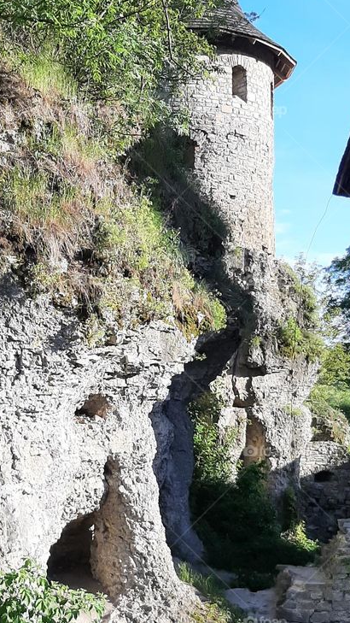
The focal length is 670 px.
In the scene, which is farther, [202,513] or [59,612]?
[202,513]

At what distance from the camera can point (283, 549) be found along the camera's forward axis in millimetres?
11924

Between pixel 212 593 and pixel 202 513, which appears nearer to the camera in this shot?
pixel 212 593

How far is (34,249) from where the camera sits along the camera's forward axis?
20.0ft

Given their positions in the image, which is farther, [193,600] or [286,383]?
[286,383]

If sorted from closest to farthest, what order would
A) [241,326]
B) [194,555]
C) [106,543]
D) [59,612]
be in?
[59,612], [106,543], [194,555], [241,326]

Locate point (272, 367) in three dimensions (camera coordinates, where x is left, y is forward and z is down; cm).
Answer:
(-197, 1354, 115)

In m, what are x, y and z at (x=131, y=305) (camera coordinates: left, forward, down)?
(0.45, 6.93, -0.05)

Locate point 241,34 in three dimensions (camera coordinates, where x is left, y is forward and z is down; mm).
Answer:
(-1374, 15091, -5760)

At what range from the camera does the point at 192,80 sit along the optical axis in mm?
14436

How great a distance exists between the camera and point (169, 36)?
905 centimetres

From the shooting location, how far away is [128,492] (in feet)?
23.5

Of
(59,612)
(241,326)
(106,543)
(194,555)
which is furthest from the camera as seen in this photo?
(241,326)

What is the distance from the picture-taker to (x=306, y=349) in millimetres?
14144

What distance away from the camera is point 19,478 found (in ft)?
19.1

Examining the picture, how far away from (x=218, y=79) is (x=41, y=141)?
9.19 m

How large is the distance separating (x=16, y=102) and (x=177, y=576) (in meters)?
5.81

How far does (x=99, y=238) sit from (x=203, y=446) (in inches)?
284

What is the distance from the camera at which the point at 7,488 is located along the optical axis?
18.6ft

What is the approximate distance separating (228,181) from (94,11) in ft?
24.0

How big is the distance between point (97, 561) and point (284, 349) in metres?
7.29

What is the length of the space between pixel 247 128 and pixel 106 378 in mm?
9429

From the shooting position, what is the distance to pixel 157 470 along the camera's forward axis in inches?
422
